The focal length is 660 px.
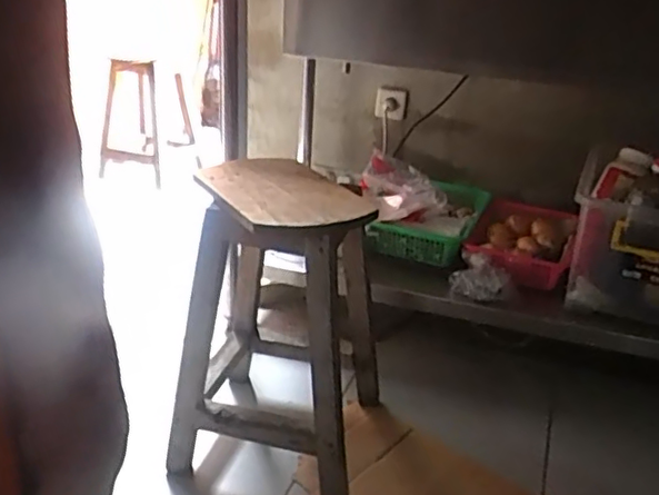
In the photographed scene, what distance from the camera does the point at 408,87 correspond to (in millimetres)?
1691

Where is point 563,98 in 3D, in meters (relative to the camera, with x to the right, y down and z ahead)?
(0.535, -0.339, 1.520)

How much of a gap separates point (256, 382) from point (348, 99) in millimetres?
817

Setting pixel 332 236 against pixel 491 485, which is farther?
pixel 491 485

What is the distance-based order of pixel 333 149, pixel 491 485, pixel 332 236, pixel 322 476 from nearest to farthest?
1. pixel 332 236
2. pixel 322 476
3. pixel 491 485
4. pixel 333 149

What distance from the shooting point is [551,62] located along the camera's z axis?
152.9cm

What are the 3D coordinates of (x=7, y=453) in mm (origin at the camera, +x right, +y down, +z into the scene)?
(-106, 68, 214)

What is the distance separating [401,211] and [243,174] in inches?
19.24

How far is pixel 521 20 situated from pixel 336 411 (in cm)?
107.8

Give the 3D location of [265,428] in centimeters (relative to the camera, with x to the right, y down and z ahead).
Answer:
(-10.2, 28.6, 103.3)

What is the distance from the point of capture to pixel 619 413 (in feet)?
4.120

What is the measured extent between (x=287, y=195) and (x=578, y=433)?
0.759 metres

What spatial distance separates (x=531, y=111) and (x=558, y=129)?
88 millimetres

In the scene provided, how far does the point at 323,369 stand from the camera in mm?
969

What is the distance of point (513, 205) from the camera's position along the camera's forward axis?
5.198 feet

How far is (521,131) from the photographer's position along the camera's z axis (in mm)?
1587

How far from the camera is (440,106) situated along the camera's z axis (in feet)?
5.489

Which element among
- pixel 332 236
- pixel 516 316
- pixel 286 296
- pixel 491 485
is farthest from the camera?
pixel 286 296

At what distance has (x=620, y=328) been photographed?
1.283 meters

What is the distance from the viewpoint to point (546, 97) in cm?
155.0

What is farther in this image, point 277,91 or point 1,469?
point 277,91

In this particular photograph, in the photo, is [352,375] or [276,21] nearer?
[352,375]

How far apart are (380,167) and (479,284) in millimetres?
396
